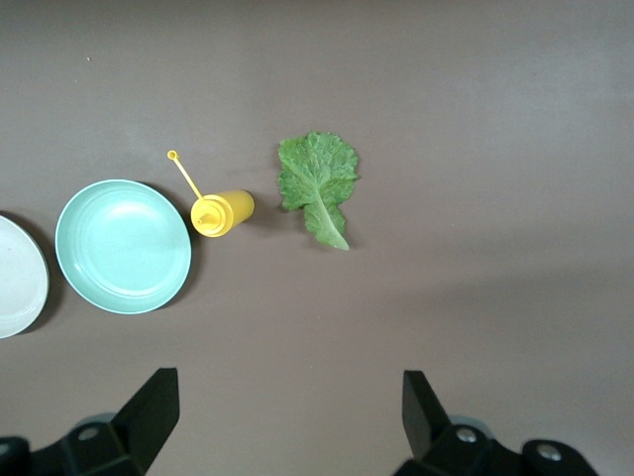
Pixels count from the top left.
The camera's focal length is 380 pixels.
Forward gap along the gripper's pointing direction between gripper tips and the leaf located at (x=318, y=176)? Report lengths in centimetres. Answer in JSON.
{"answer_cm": 38.6}
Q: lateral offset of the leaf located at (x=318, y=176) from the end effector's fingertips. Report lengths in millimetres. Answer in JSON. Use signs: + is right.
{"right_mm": 13}
